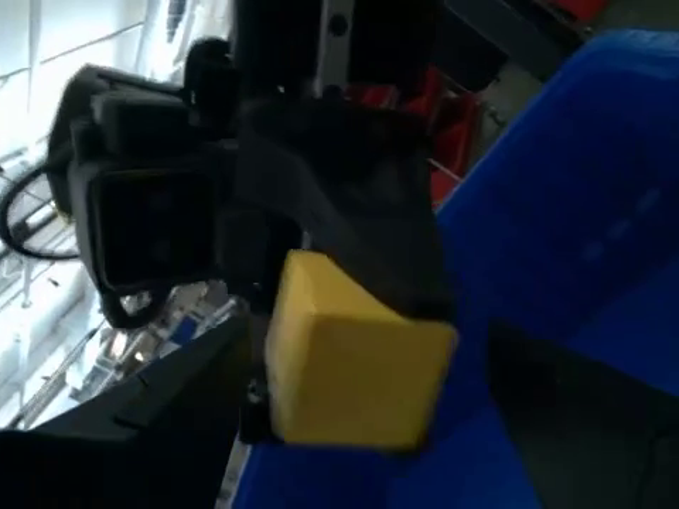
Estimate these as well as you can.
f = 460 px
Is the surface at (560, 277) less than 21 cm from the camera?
no
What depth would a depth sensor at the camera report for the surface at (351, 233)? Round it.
10 cm
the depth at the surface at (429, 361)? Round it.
9 cm
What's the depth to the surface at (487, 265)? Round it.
45 cm
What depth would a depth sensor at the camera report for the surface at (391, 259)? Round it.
10 cm
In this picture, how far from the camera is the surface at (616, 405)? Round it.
7 cm
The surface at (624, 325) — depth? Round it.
43 cm
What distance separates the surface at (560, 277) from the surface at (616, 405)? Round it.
42 cm
